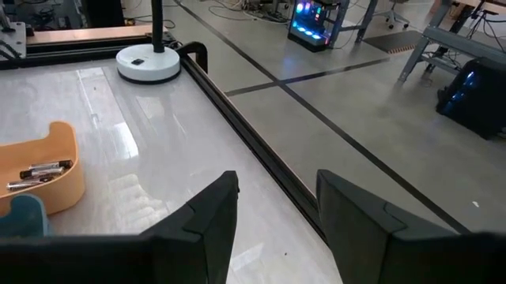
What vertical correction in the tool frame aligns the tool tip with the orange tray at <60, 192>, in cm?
It's 8.9 cm down in the gripper's frame.
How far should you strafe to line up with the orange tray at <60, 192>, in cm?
Estimate: 21.2 cm left.
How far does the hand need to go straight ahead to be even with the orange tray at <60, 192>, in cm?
About 13.4 cm along the axis.
